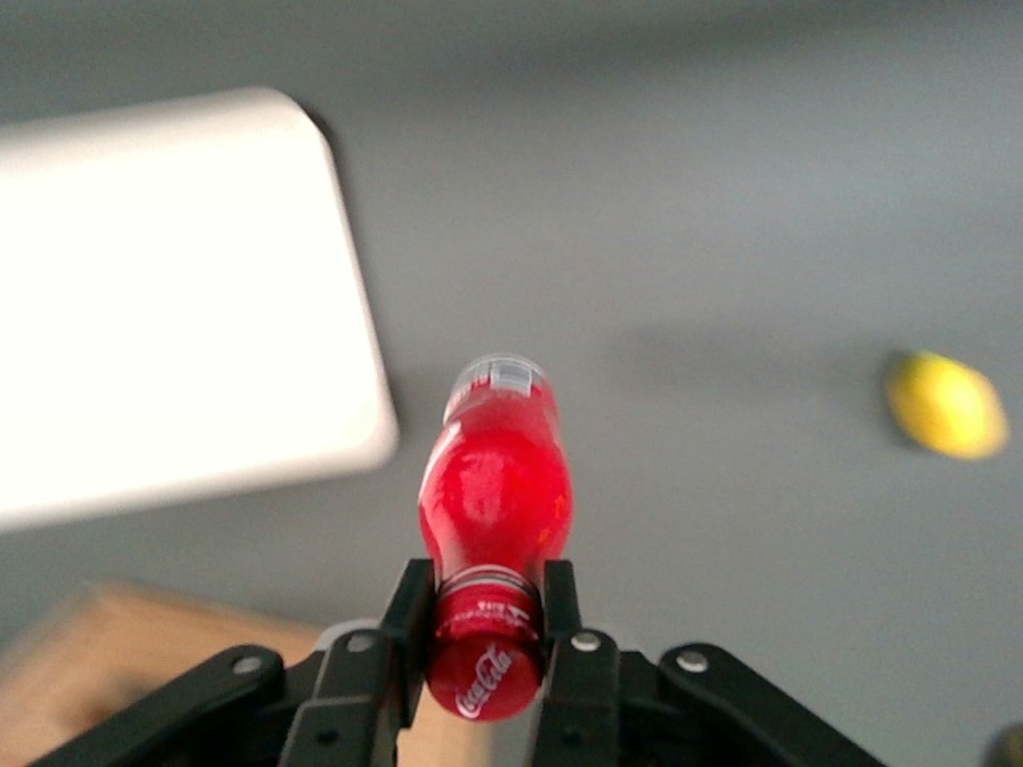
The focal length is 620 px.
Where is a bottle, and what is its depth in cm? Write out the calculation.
Pixel: (494, 492)
Edge pixels: (424, 537), (568, 537)
Size in pixels = 568 − 424 = 144 px
True size ≈ 4.3 cm
Depth = focal length × true size ÷ size in pixels = 620 × 4.3 ÷ 144 = 18.5 cm
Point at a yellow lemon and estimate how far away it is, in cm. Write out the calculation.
Pixel: (947, 406)
Edge pixels: (929, 451), (959, 362)
Size in pixels = √((959 − 929)² + (451 − 362)²) = 94 px
True size ≈ 7.4 cm
Depth = focal length × true size ÷ size in pixels = 620 × 7.4 ÷ 94 = 48.8 cm
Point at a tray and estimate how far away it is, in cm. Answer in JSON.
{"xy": [162, 302], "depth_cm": 44.8}
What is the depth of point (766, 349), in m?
0.48
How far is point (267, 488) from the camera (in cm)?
49.7
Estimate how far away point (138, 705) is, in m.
0.10
